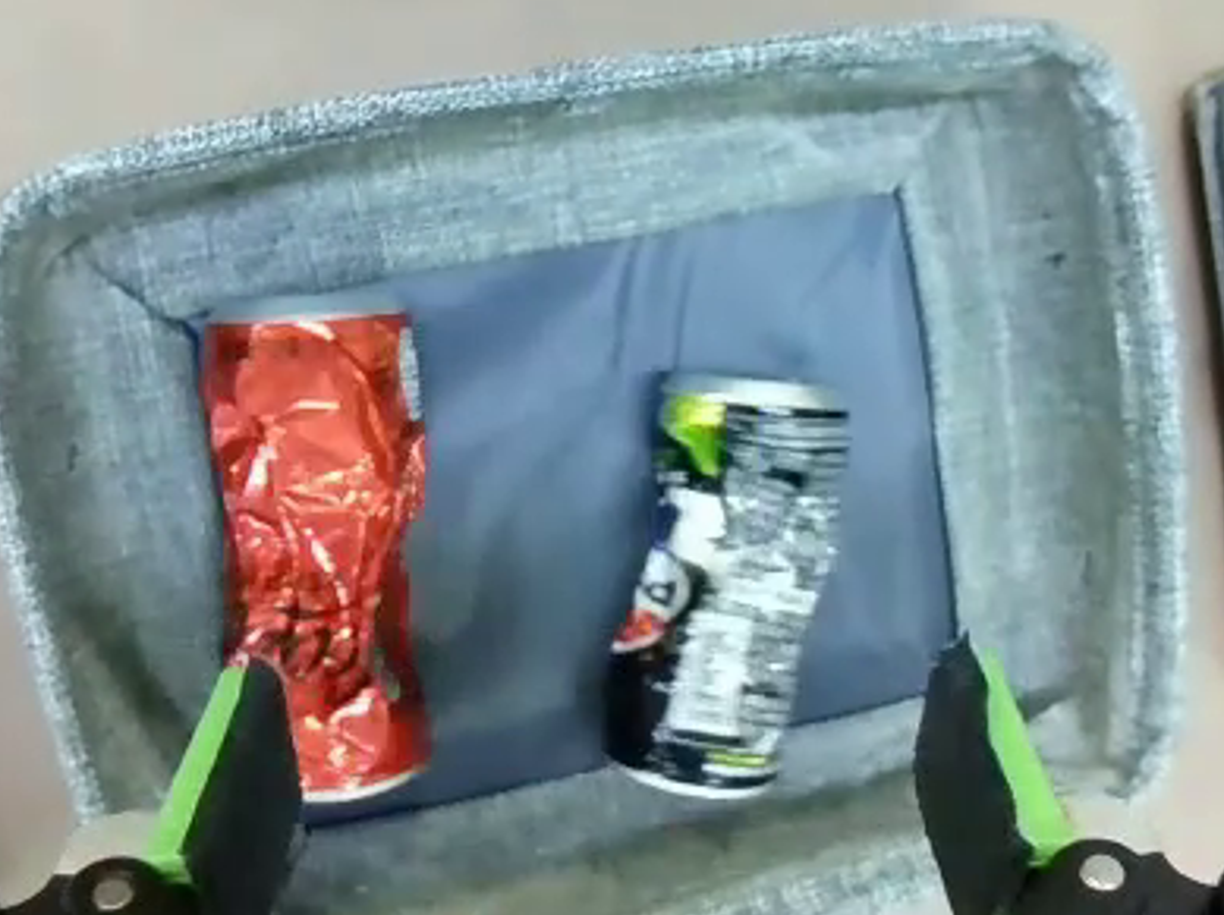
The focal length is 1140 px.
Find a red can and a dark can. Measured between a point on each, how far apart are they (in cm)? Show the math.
Red can: at (316, 545), depth ≈ 27.6 cm
Dark can: at (734, 576), depth ≈ 29.0 cm
Offset in the image plane ≈ 10.6 cm
Depth offset = 29.0 - 27.6 = 1.4 cm
Total distance = sqrt(offset in the image plane^2 + depth offset^2) = sqrt(10.6^2 + 1.4^2) = 10.7 cm
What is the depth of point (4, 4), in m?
0.305
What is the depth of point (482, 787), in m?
0.327
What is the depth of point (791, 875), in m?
0.280
